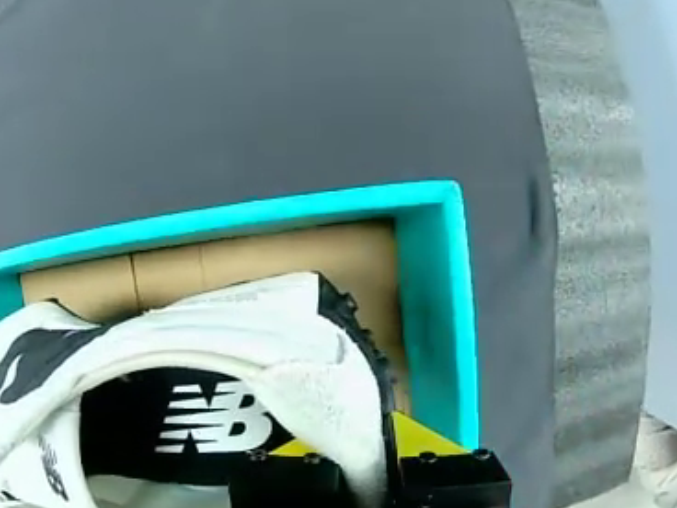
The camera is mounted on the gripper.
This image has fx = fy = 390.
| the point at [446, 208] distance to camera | 147 mm. |
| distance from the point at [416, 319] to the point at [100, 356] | 178 mm. |
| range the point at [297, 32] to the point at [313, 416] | 291 mm. |
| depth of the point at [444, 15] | 279 mm. |
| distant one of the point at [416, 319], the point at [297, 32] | The point at [297, 32]. |
